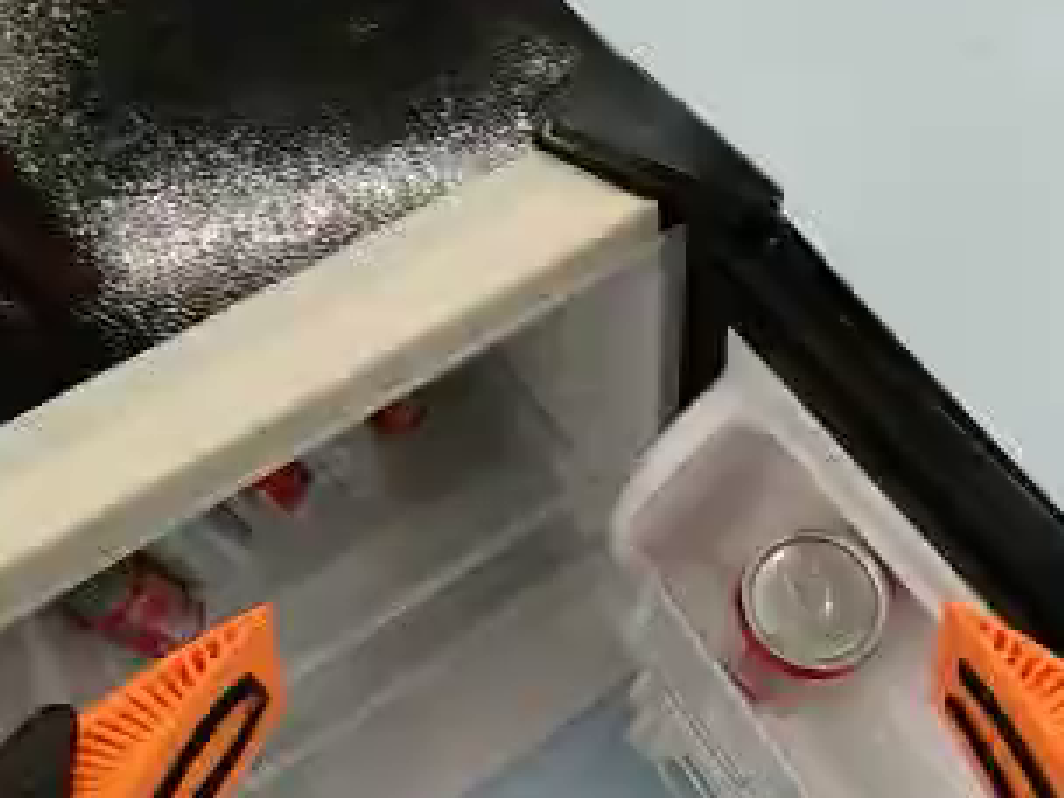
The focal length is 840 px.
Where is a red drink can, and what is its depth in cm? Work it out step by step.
Pixel: (810, 610)
Endpoints: (809, 683), (817, 529)
Apparent size = √((817 - 809)² + (683 - 529)²) = 154 px
Real size ≈ 5.5 cm
Distance from the camera = focal length × real size / apparent size = 840 × 5.5 / 154 = 30.0 cm
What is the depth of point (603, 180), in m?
0.306
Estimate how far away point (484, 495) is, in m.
0.671
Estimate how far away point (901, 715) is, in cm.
32.6
